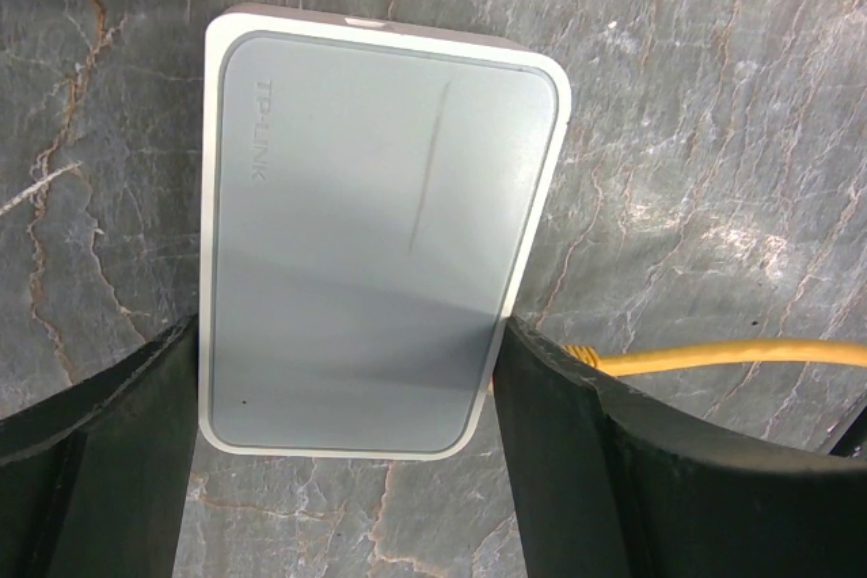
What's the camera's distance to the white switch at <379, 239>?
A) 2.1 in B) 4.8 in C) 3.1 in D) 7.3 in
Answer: B)
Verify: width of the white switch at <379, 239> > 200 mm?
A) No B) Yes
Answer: A)
